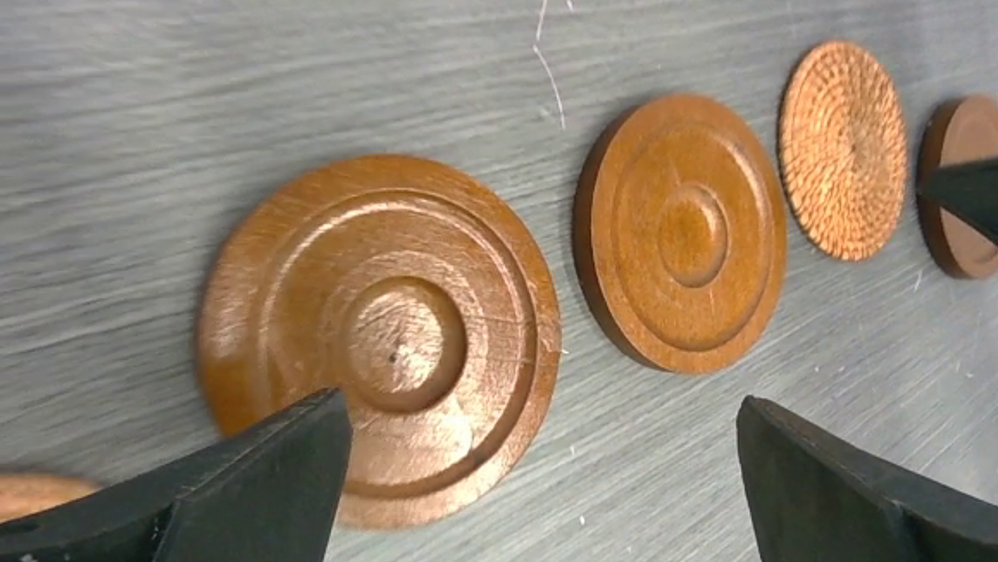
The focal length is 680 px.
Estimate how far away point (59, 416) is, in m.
0.158
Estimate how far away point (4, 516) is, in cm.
14.9
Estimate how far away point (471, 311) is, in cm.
21.1
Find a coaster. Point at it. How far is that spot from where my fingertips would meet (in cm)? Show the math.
Where the fingertips would meet: at (542, 406), depth ~ 14.9 cm
Coaster: at (385, 281), depth ~ 19.6 cm
Forward = object depth - fingertip depth = 19.6 - 14.9 = 4.7 cm
Right of the fingertips ~ -4.6 cm
Down from the fingertips ~ -3.1 cm
Straight-line distance = sqrt(forward**2 + right**2 + down**2) = sqrt(4.7**2 + (-4.6)**2 + (-3.1)**2) = 7.3 cm
